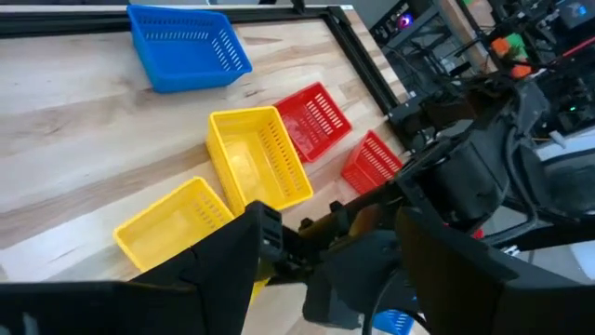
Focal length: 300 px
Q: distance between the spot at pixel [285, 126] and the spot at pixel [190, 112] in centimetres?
17.2
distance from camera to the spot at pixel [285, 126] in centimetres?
55.4
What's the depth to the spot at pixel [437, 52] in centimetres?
307.1
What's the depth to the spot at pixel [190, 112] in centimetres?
45.3
